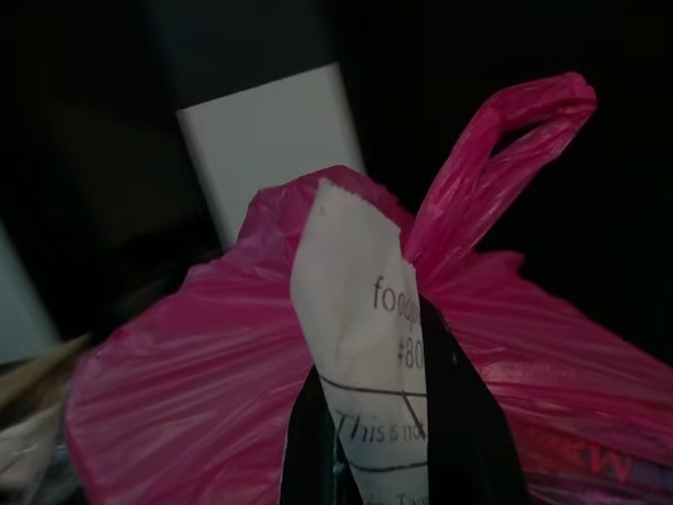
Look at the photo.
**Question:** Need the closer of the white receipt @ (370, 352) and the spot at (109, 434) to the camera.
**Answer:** the white receipt @ (370, 352)

